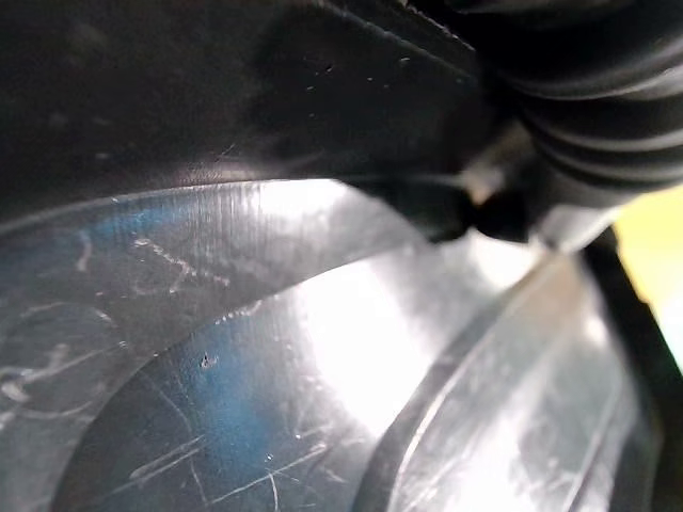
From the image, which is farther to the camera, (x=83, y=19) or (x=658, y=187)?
(x=658, y=187)

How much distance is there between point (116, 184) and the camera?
0.060 m

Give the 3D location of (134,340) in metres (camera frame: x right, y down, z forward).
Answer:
(-0.041, 0.014, 0.060)

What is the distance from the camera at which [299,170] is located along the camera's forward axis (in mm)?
75

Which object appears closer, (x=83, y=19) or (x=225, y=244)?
(x=83, y=19)

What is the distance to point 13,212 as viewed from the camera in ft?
0.172

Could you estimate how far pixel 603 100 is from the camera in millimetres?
59

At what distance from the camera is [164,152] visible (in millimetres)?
61

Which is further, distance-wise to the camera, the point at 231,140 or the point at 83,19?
the point at 231,140

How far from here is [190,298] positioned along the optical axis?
0.212 feet

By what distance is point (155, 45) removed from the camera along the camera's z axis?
0.049 meters

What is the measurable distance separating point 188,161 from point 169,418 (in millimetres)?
50

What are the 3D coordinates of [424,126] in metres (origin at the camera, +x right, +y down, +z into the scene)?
(0.018, -0.034, 0.079)

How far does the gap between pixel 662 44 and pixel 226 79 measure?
0.071 m

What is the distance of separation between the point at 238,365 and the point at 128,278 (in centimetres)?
2.7

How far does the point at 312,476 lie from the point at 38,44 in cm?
8.7

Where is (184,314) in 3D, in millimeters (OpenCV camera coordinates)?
(-33, 10, 64)

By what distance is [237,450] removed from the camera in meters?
0.064

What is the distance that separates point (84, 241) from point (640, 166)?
10.6 centimetres

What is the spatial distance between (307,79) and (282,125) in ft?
0.034

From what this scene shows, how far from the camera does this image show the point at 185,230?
0.065m
